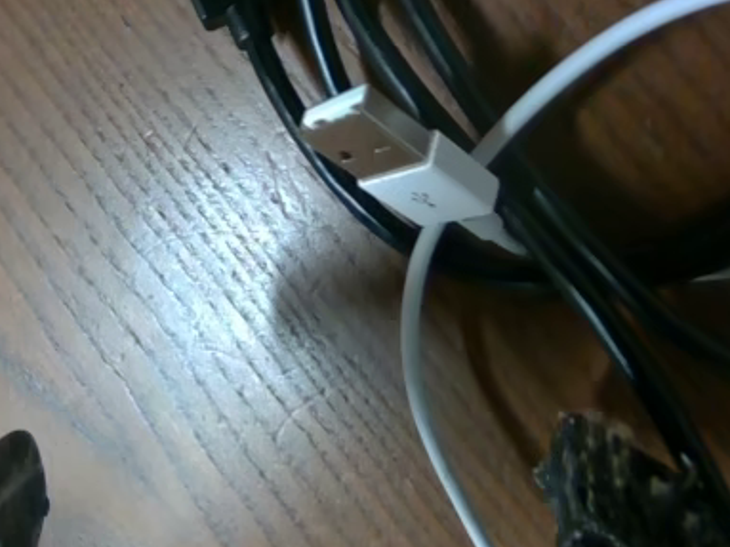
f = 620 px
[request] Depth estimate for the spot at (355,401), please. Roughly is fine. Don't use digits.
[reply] Thirteen centimetres
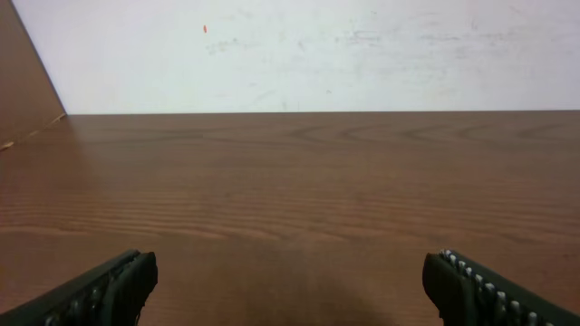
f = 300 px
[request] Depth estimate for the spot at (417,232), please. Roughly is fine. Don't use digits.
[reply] Thirty-three centimetres
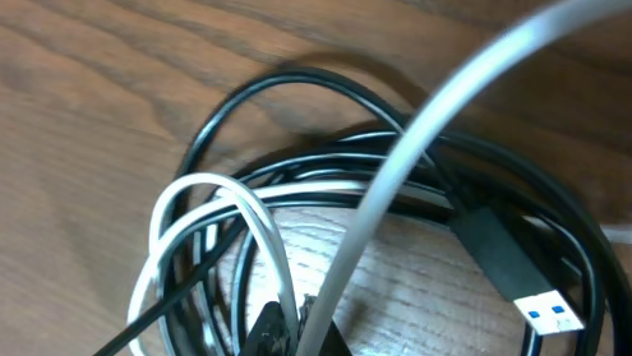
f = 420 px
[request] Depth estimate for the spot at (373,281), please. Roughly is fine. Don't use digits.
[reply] Thirteen centimetres
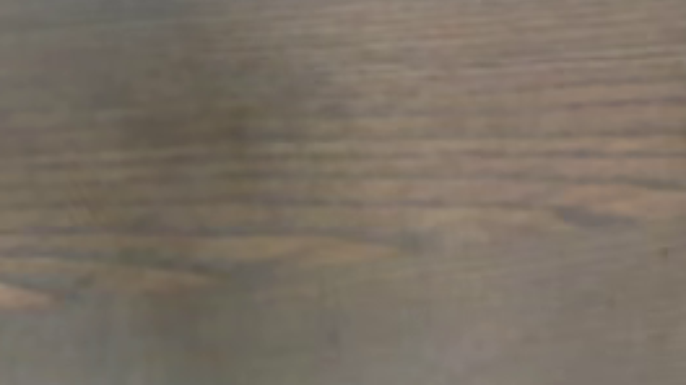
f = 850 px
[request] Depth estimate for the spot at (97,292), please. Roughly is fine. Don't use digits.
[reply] Thirty-eight centimetres
